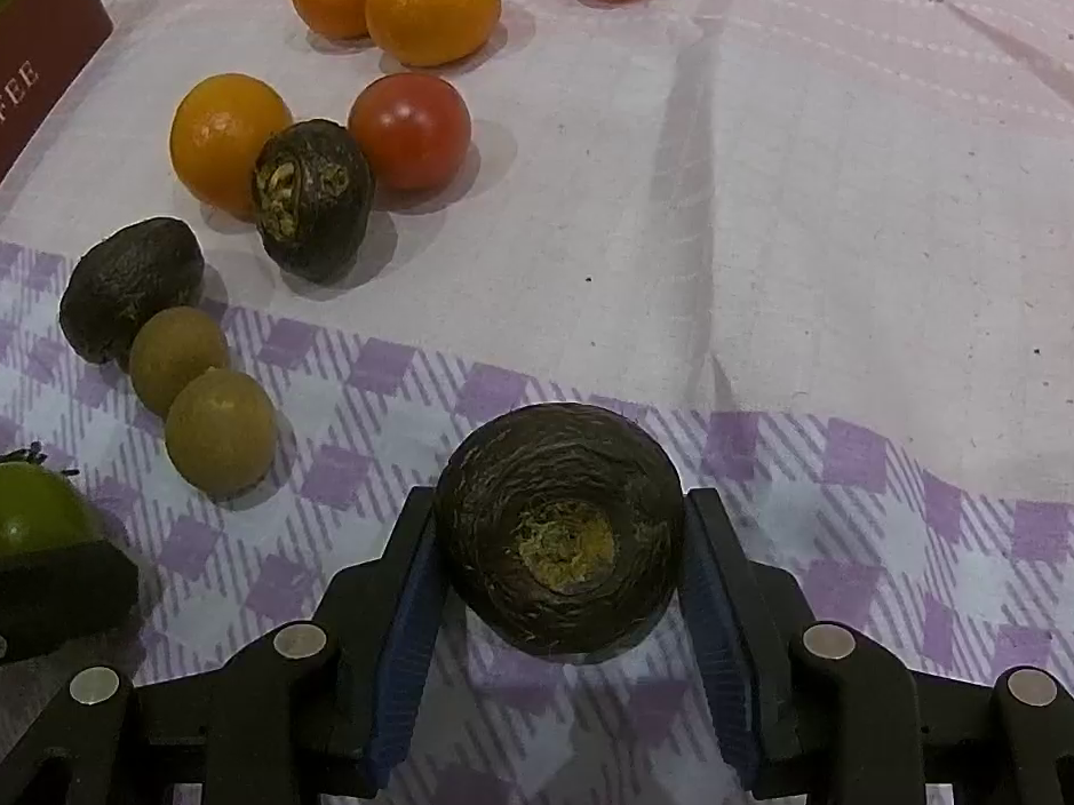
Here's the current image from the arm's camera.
Width across the dark oval fruit at (559, 502), please. Answer in millimeters. Number only. 38
How much distance separates the camera from the dark oval fruit at (559, 502), in millimeters? Number only. 103
